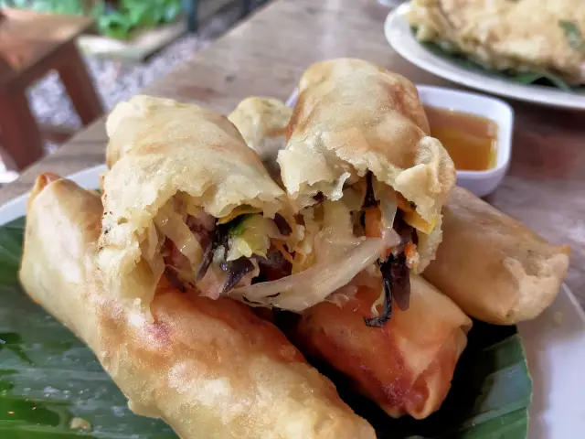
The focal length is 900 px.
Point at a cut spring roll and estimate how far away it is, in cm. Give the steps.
Location: (202, 214)
Edges: (109, 154), (331, 291)
Span in pixels = sqrt((331 - 109)**2 + (291 - 154)**2) = 261 px
Physical span ~ 5.1 cm
Depth = focal length * physical span / span in pixels = 900 * 5.1 / 261 = 17.6 cm
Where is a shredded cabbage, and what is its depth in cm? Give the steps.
Location: (325, 269)
Edges: (267, 305), (378, 238)
Span in pixels = sqrt((378 - 267)**2 + (305 - 238)**2) = 130 px
Physical span ~ 2.7 cm
Depth = focal length * physical span / span in pixels = 900 * 2.7 / 130 = 18.7 cm
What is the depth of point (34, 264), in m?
0.208
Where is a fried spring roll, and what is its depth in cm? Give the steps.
Location: (358, 183)
Edges: (366, 322), (371, 64)
Span in pixels = sqrt((371 - 366)**2 + (322 - 64)**2) = 258 px
Physical span ~ 5.1 cm
Depth = focal length * physical span / span in pixels = 900 * 5.1 / 258 = 17.8 cm
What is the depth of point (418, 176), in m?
0.168
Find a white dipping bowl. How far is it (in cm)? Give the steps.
Location: (478, 109)
Edges: (295, 91), (509, 156)
Span in pixels = sqrt((509 - 295)**2 + (156 - 91)**2) = 224 px
Physical span ~ 6.8 cm
Depth = focal length * physical span / span in pixels = 900 * 6.8 / 224 = 27.3 cm
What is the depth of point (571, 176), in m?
0.270
